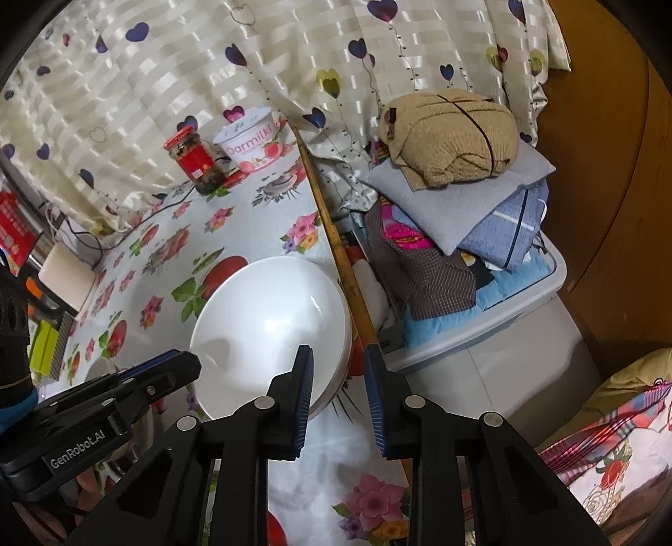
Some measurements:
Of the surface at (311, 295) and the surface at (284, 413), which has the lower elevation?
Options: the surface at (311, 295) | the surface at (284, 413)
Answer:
the surface at (311, 295)
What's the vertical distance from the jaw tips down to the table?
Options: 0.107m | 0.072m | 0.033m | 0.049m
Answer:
0.049m
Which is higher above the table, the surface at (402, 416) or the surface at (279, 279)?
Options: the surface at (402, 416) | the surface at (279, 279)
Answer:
the surface at (402, 416)
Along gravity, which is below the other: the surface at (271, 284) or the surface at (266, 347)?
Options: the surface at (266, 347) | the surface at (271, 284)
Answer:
the surface at (266, 347)
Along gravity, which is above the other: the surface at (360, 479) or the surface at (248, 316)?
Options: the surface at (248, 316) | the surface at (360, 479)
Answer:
the surface at (248, 316)
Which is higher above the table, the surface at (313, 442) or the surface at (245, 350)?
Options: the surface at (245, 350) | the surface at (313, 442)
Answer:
the surface at (245, 350)
